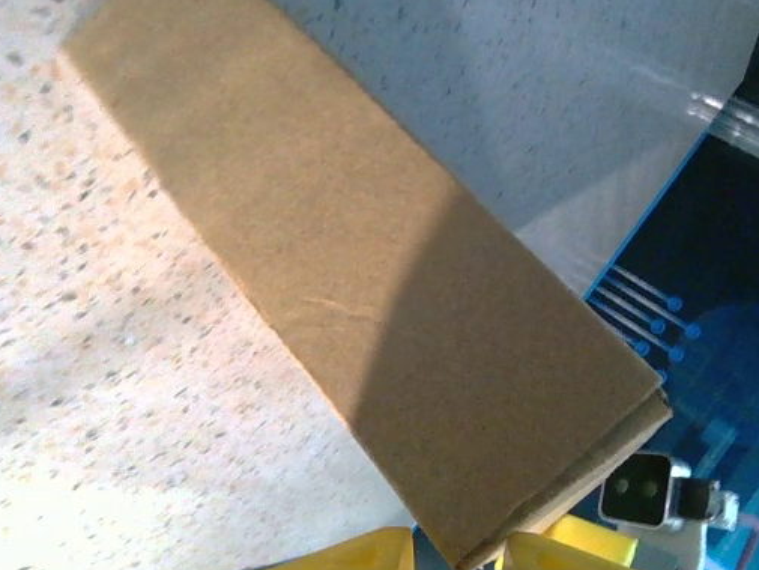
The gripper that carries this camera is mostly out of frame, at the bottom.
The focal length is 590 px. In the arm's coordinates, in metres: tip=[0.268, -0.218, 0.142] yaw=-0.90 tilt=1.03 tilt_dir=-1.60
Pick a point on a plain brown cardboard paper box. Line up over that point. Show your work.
Plain brown cardboard paper box: at (481, 384)
Going straight down, the gripper lands at: (443, 550)
Error right in the image ≈ 0.024 m
Error up in the image ≈ 0.011 m
Image right, in the arm's axes = (cos(yaw), sin(yaw)) = (cos(-0.90), sin(-0.90)) = (0.622, -0.783)
Image up, in the arm's axes = (-sin(yaw), cos(yaw)) = (0.783, 0.622)
Move = error right × image right + error up × image up = 0.024 × (0.622, -0.783) + 0.011 × (0.783, 0.622) = (0.024, -0.012) m
New position = tip + move = (0.268, -0.218) + (0.024, -0.012) = (0.292, -0.230) m
Distance to move = √(0.024² + (-0.012)²) = 0.027 m
Lined up already (within 0.02 m)? 0.027 ≥ 0.02, so no
